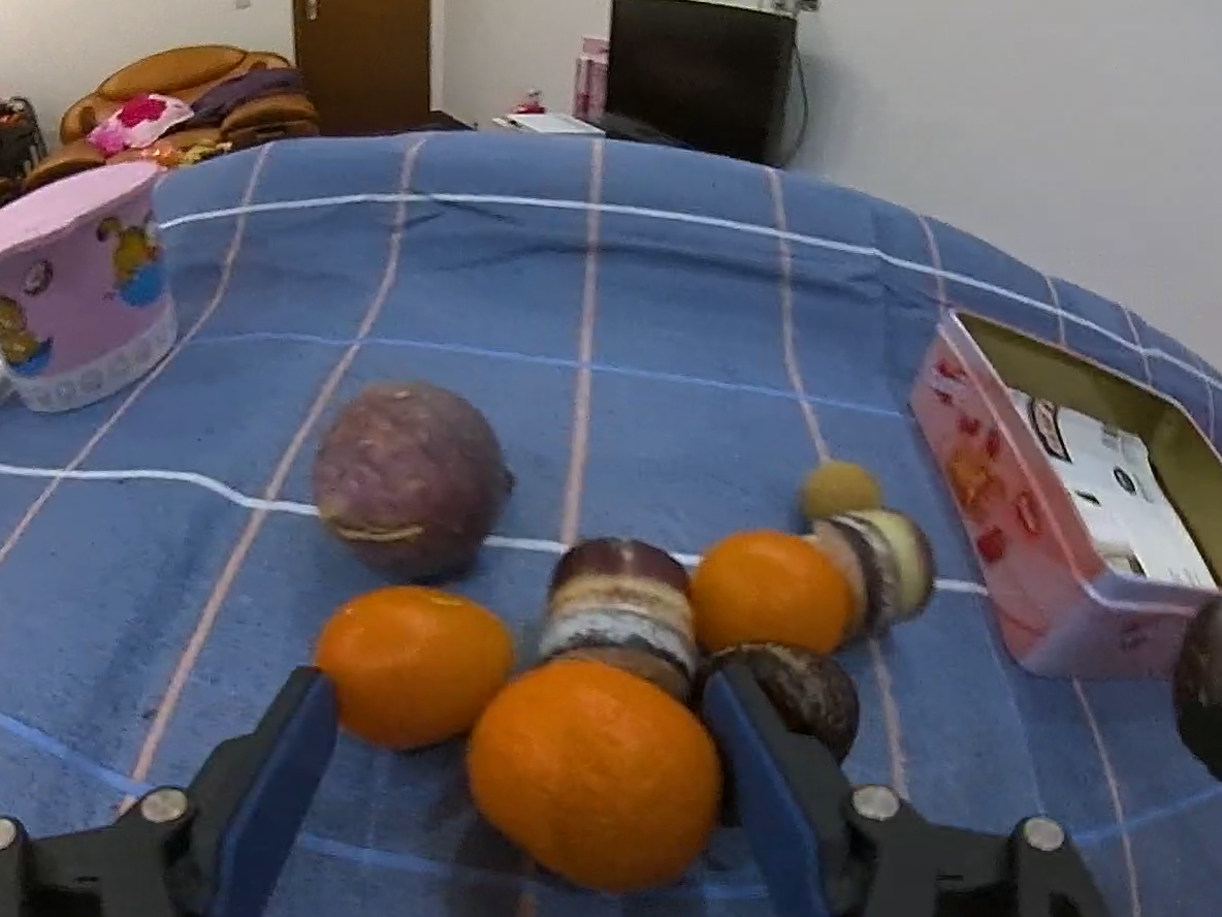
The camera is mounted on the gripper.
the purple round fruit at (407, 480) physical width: 4.7 cm
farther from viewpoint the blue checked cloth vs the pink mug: the pink mug
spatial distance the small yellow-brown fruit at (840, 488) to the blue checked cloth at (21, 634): 24.4 cm
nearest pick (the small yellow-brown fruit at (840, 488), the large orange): the large orange
